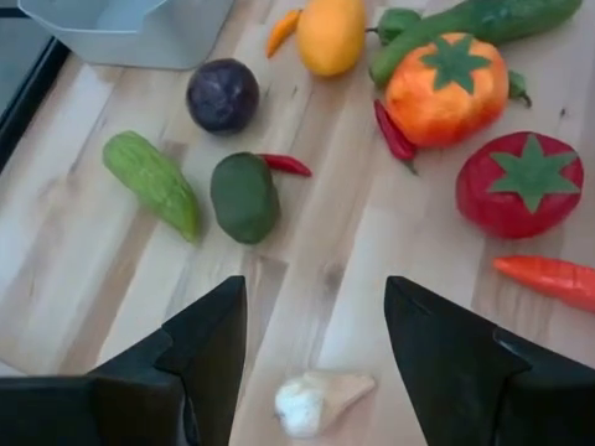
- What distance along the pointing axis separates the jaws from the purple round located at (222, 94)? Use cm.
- About 25.7 cm.
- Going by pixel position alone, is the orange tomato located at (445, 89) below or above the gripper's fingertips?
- In the photo, the orange tomato located at (445, 89) is above the gripper's fingertips.
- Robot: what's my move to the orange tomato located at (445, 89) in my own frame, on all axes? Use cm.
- Go 10.0 cm to the right, 5.1 cm up and 18.5 cm forward.
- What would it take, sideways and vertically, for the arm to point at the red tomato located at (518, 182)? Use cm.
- Needs 12.6 cm to the right and 0.2 cm up to point at the red tomato located at (518, 182).
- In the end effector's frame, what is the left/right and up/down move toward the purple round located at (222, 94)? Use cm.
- About 5.9 cm to the left and 4.5 cm up.
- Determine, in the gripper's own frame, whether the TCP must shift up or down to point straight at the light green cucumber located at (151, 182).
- In the gripper's own frame, pointing straight at the light green cucumber located at (151, 182) requires the gripper to move down.
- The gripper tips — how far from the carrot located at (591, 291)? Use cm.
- Estimated at 21.1 cm.
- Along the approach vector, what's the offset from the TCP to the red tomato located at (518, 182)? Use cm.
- 12.6 cm from the fingertips.
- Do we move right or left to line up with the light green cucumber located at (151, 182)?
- left
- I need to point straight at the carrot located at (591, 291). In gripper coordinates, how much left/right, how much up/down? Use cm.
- To line the gripper up with the carrot located at (591, 291) in its own frame, it should move 17.1 cm to the right and 5.9 cm down.
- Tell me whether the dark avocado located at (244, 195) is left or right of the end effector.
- Should be left.
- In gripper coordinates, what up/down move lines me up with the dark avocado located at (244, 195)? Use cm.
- The up/down offset of the dark avocado located at (244, 195) from the tool axis, in the tool frame, is 2.5 cm down.
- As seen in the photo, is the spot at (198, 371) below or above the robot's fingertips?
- The spot at (198, 371) appears below the robot's fingertips in the photo.
